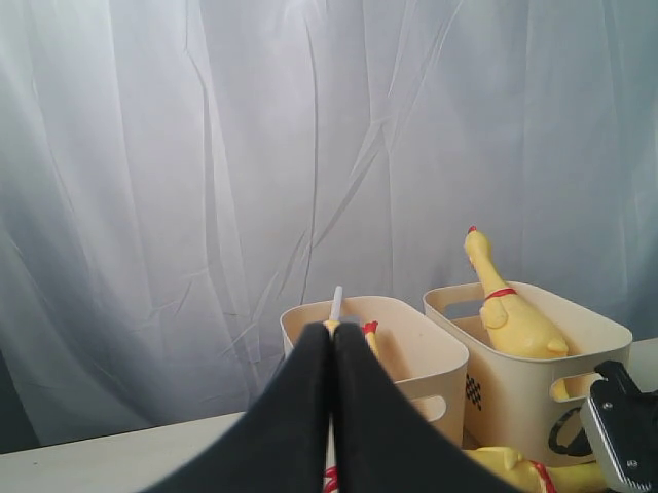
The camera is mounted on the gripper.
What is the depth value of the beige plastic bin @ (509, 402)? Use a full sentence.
The beige plastic bin @ (509, 402) is at a depth of 53.6 cm.

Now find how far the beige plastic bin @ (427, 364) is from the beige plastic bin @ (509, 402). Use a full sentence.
The estimated distance from the beige plastic bin @ (427, 364) to the beige plastic bin @ (509, 402) is 11.6 cm.

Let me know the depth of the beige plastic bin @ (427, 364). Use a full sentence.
Looking through the camera, the beige plastic bin @ (427, 364) is about 62.9 cm away.

